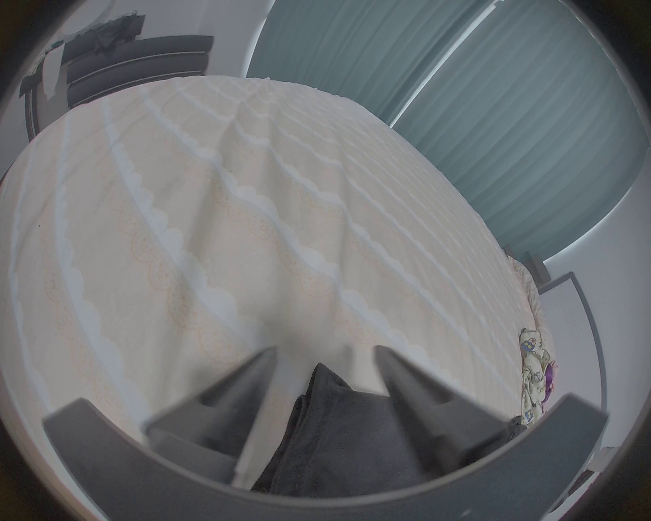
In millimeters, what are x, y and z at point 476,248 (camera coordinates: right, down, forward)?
(469, -37, 441)

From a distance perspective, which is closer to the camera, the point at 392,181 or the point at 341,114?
the point at 392,181

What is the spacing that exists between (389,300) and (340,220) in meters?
0.094

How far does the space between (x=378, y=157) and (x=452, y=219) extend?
0.889 feet

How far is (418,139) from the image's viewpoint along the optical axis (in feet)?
3.382

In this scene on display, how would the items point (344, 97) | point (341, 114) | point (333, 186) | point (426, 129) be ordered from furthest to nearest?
point (426, 129) → point (344, 97) → point (341, 114) → point (333, 186)

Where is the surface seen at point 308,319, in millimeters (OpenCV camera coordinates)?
(-12, 41, 119)

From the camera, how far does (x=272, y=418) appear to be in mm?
78

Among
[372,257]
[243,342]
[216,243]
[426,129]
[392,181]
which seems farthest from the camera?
[426,129]

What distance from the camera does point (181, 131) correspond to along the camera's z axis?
147 millimetres

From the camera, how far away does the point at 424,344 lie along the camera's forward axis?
0.159 metres

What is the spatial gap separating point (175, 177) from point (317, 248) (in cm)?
14.5

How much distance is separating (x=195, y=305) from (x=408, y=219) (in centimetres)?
30.0

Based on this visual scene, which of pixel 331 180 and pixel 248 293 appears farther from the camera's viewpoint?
pixel 331 180

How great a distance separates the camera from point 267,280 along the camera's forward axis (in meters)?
0.116

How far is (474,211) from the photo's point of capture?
83.0cm

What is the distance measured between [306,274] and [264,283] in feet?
0.111

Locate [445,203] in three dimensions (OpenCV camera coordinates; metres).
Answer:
(0.386, -0.181, 0.482)

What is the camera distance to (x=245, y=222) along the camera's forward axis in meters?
0.130

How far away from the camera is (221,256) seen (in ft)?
0.365

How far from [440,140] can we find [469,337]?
53.87 inches

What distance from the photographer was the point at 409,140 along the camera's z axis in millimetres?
1070

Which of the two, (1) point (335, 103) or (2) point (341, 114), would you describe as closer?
(2) point (341, 114)
